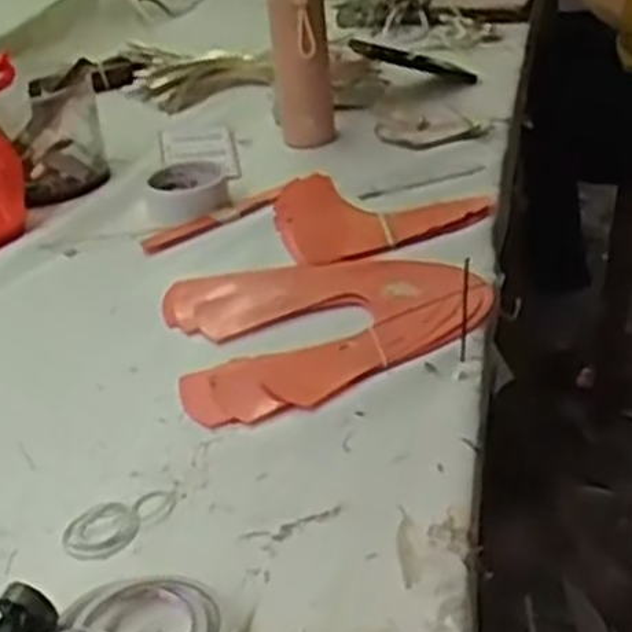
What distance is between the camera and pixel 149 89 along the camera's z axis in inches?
59.78

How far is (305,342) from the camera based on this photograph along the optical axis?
85.9cm

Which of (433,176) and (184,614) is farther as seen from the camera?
(433,176)

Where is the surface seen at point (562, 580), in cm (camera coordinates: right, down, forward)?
(38.1, 40.8, 156.3)

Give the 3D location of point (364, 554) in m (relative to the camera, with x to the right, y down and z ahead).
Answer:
(0.031, 0.149, 0.634)

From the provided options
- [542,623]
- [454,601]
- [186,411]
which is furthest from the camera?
[542,623]

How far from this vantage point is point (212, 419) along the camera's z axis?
0.77 meters

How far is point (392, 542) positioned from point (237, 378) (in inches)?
8.85

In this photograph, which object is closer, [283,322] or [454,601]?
[454,601]

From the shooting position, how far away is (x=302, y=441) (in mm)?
733

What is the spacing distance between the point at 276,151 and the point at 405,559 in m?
0.75

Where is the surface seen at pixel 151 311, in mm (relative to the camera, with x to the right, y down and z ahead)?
(-150, -4, 936)

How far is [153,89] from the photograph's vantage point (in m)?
1.52

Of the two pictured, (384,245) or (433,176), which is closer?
(384,245)

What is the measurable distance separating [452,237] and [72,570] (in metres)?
0.51

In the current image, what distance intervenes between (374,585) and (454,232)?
47.1cm

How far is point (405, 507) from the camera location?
66.6cm

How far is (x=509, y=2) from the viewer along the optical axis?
1.72 meters

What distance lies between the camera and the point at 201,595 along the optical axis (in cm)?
59.8

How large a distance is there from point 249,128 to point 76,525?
0.76 m

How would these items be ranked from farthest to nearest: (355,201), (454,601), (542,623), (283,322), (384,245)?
(542,623), (355,201), (384,245), (283,322), (454,601)

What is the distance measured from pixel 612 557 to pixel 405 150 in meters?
0.80

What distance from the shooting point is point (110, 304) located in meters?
0.95
